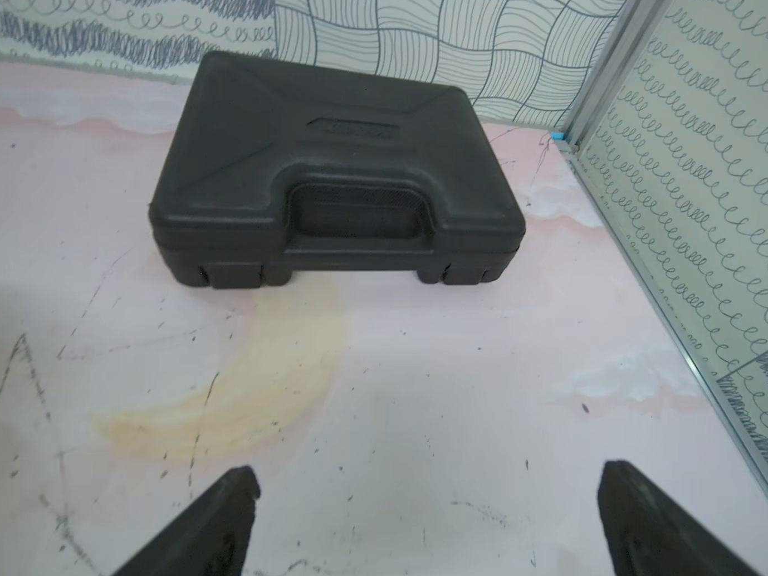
need width of the closed black case at (x=336, y=174)
(in centimeters)
Probably around 23.3 cm.

